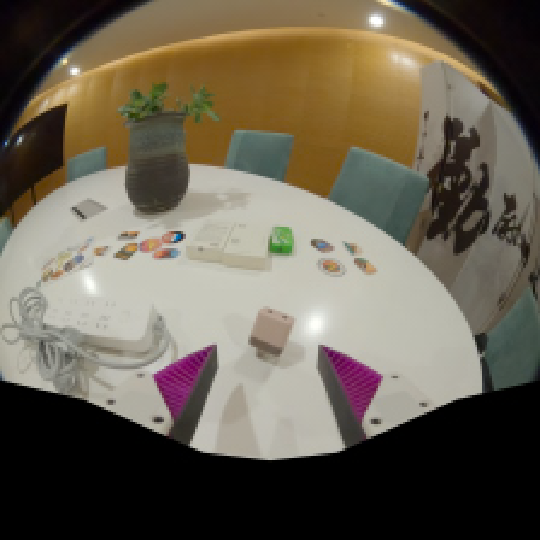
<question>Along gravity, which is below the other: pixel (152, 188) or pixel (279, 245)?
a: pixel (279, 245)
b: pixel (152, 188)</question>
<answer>a</answer>
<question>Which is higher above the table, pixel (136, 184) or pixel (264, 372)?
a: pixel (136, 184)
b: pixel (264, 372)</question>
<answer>a</answer>
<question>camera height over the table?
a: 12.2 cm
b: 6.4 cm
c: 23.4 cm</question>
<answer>c</answer>
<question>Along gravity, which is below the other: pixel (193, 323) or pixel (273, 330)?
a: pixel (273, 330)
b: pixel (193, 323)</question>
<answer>b</answer>
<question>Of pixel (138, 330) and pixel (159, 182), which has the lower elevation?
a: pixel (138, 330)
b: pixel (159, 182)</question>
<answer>a</answer>
